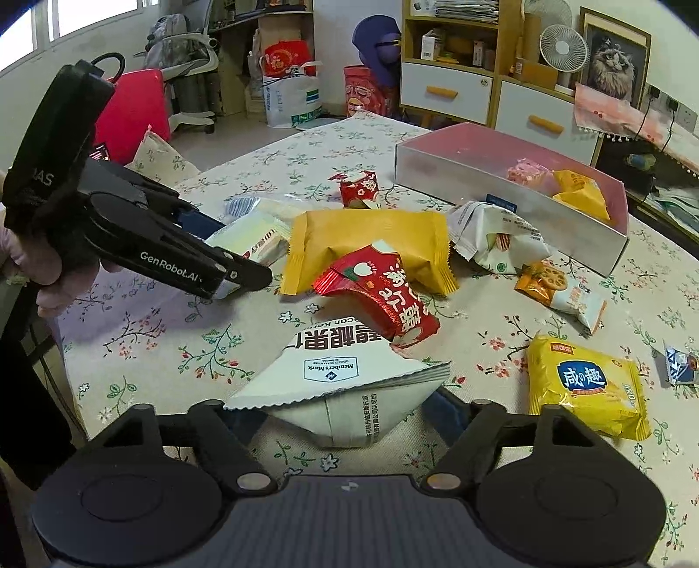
depth at the spot at column 181, row 348 - 190 millimeters
closest to lens, the spot at column 250, row 359 or the white nut packet at pixel column 341, row 385 - the white nut packet at pixel column 341, row 385
nearer to lens (the spot at column 498, row 307 / the spot at column 179, row 92) - the spot at column 498, row 307
depth offset the spot at column 520, row 193 relative to the spot at column 610, row 229 - 45 millimeters
